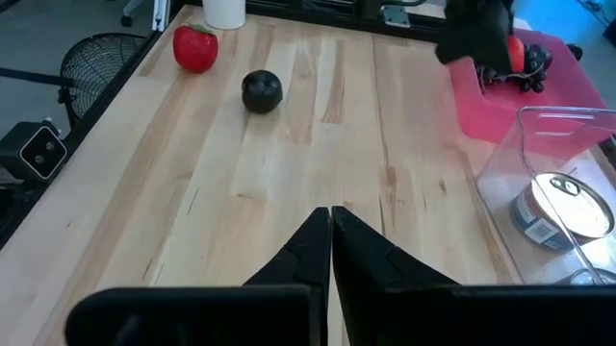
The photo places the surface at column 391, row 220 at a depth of 36 cm.
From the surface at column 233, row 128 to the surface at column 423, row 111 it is 29 cm.
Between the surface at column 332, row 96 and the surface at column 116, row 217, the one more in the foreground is the surface at column 116, row 217.
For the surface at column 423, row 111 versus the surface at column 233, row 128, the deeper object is the surface at column 423, row 111.
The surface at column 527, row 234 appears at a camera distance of 35 cm.
